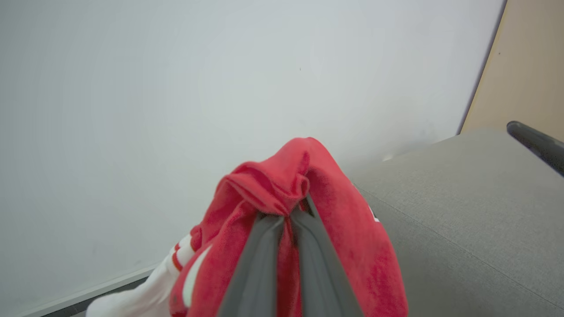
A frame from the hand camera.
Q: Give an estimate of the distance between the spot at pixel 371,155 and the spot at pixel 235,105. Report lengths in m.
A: 0.721 m.
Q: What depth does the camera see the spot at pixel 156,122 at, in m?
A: 0.493 m.
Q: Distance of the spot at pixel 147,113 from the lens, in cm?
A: 47.5 cm.
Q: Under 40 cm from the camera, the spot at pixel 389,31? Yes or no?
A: No.
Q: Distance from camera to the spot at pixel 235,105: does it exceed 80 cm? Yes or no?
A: No.
